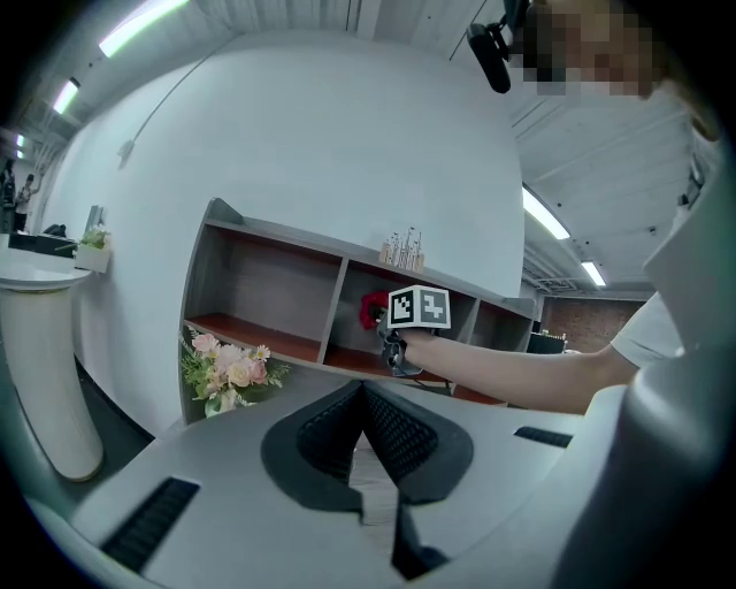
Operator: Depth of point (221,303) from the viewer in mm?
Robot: It's 381 millimetres away.
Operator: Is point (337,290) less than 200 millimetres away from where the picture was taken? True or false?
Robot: False.
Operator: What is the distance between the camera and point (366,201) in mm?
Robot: Looks like 454 millimetres.
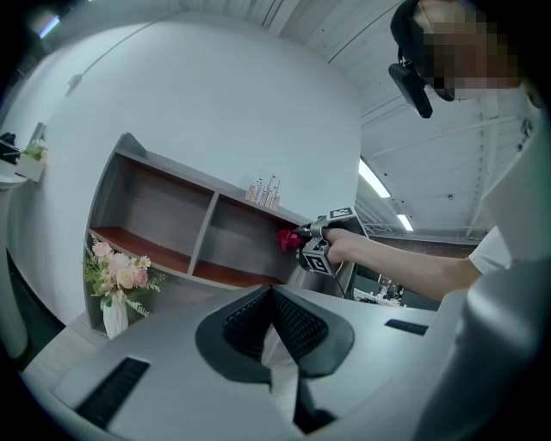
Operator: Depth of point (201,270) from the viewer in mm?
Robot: It's 308 millimetres away.
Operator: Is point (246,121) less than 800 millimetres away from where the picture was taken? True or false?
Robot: True.
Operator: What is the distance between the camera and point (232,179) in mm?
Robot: Looks like 427 millimetres.
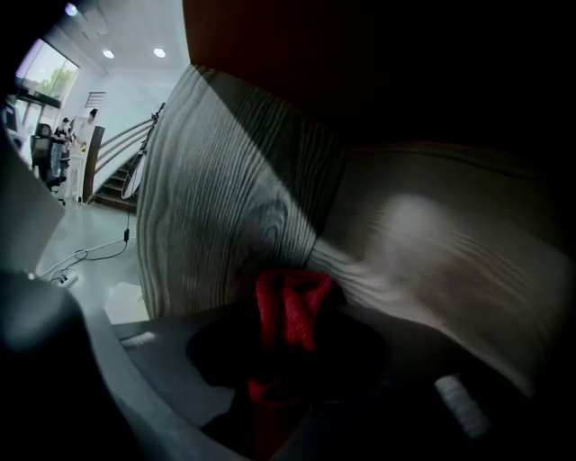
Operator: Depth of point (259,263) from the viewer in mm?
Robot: It's 105 millimetres away.
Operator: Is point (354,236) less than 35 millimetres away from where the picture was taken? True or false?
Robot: False.
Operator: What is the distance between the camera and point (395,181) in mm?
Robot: Looks like 66 millimetres.
